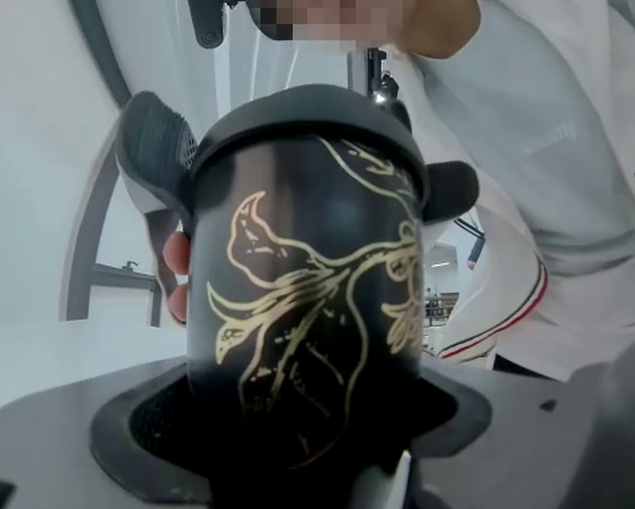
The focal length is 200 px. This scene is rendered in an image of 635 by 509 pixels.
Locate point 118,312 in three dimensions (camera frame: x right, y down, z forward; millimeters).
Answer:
(-1169, 349, 855)

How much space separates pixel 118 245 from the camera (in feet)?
2.80

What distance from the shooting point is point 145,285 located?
3.834 ft

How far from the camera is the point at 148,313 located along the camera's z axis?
1.25 m

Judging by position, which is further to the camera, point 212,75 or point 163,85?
point 212,75

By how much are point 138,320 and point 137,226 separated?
0.68m

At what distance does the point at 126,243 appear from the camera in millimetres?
934

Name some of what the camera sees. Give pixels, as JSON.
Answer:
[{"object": "black cup", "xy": [302, 298]}]

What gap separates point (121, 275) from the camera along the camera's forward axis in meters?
0.86

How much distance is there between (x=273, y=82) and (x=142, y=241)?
1.34m

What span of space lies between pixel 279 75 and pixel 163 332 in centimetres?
127.6

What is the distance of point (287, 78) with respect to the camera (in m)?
0.89

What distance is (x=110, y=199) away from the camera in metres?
0.71

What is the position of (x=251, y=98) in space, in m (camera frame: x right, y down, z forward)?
(-0.371, -0.930, 0.987)

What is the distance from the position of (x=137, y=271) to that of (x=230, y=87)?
134.1 cm

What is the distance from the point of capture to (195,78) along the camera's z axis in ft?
2.62
